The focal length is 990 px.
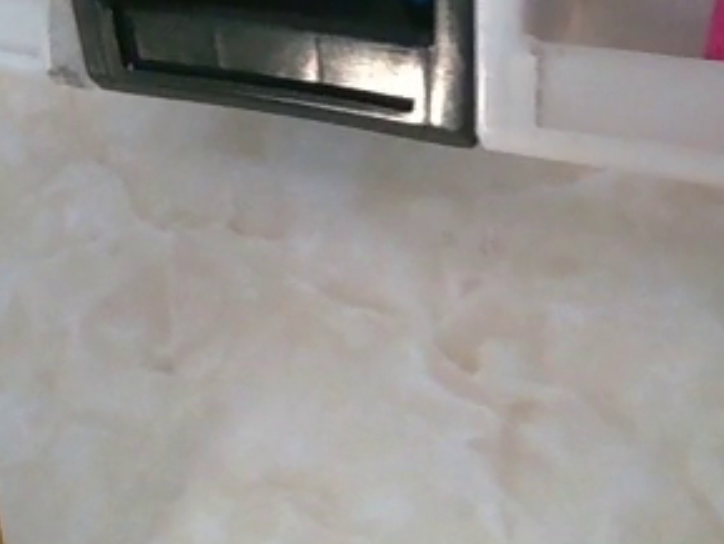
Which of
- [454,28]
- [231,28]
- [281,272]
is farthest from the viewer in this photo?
[281,272]

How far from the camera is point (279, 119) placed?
0.298 metres

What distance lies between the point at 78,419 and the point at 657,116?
7.06 inches

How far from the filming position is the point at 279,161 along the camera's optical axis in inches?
11.56

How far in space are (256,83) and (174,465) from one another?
10.5 centimetres

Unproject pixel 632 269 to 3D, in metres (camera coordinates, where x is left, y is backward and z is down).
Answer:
(-0.068, -0.249, -0.001)

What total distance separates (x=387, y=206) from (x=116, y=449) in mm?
100

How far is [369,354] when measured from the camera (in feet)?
0.869

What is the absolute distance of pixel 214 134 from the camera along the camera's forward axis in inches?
11.99

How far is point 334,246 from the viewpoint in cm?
27.8

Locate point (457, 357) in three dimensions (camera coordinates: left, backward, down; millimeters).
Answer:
(-25, -257, 21)

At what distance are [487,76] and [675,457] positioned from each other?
98mm

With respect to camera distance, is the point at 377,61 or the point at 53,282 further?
the point at 53,282

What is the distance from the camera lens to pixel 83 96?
327 mm

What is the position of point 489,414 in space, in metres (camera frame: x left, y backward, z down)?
(-0.032, -0.249, 0.035)

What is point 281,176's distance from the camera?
0.292m

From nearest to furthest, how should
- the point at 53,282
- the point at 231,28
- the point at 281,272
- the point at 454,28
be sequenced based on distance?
the point at 454,28 < the point at 231,28 < the point at 281,272 < the point at 53,282

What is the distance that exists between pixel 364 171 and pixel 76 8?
0.307ft

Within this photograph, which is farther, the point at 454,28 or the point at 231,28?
the point at 231,28

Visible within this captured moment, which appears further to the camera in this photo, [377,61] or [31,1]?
[31,1]

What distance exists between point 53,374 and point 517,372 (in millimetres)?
136

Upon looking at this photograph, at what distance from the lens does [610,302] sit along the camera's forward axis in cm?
24.8

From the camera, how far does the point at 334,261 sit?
0.277 m
